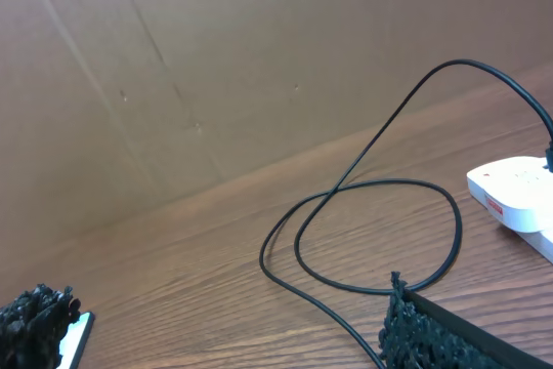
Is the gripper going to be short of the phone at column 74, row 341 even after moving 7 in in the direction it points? yes
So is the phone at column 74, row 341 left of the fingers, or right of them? left
